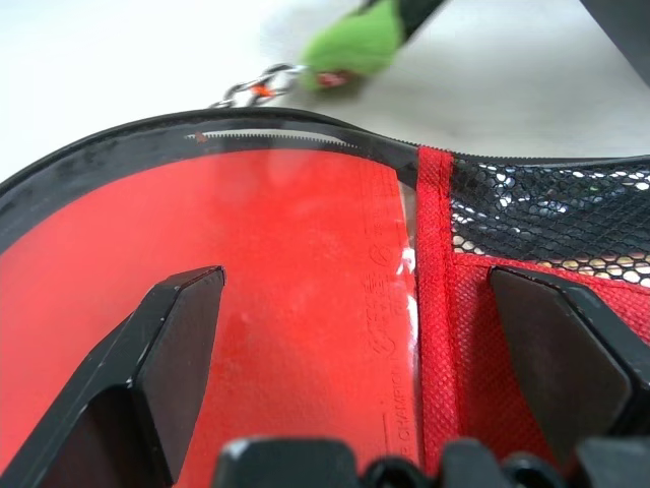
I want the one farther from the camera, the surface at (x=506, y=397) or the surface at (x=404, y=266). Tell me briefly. The farther one is the surface at (x=404, y=266).
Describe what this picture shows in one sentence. Dark gripper fingers are positioned over a table tennis paddle with a red face and black edge, next to red fabric with black mesh on a pale surface.
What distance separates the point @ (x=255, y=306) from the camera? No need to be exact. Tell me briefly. 0.11m.
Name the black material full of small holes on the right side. Mesh netting
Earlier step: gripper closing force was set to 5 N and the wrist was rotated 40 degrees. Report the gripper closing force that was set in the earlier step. 5 N
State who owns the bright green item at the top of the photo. I can't tell who owns it from the photo.
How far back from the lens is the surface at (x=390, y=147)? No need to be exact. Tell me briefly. It's 0.13m away.
